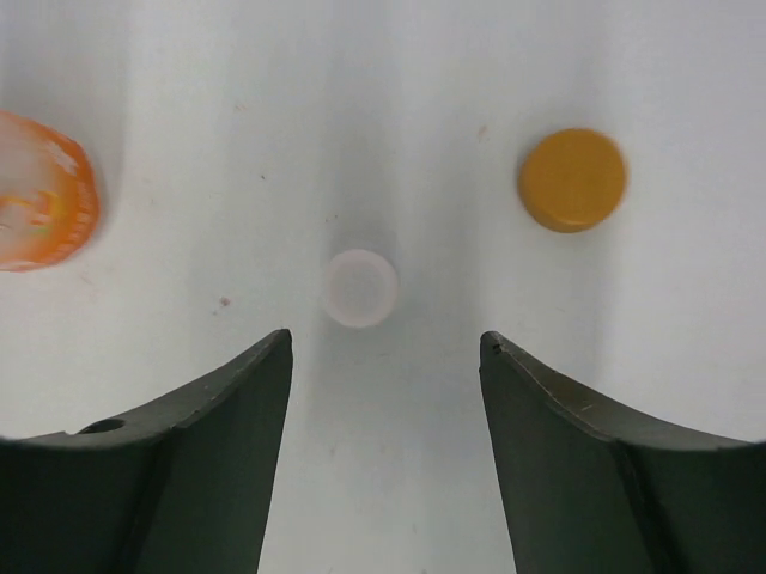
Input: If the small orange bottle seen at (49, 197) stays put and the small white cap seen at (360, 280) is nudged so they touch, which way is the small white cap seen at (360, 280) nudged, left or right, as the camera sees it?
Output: left
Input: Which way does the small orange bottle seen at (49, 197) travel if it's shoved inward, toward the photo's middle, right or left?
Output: right
